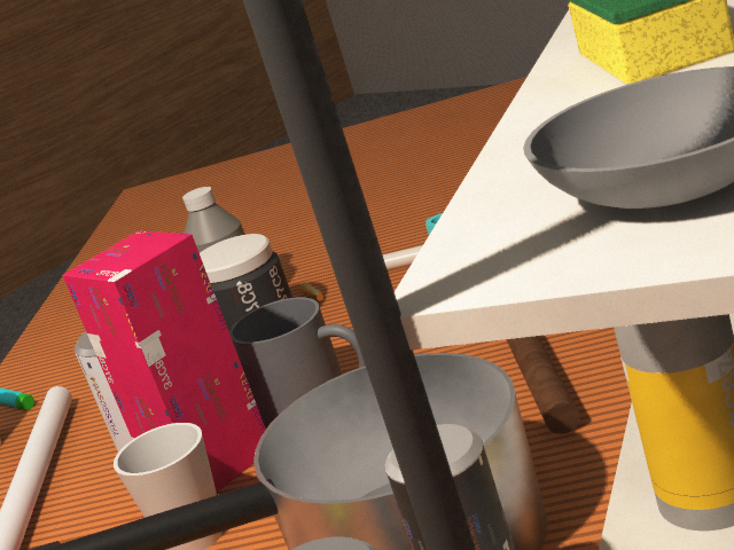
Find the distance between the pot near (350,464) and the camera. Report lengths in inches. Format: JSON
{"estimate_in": 33.6}
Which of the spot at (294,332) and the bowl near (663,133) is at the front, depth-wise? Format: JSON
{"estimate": "bowl near (663,133)"}
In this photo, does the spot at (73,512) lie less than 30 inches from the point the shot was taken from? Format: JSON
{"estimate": false}
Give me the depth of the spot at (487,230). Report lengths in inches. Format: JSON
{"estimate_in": 20.1}
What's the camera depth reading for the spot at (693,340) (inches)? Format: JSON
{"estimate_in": 25.8}
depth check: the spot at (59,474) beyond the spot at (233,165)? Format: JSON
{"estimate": false}
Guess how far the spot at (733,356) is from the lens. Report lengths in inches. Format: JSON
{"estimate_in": 26.6}
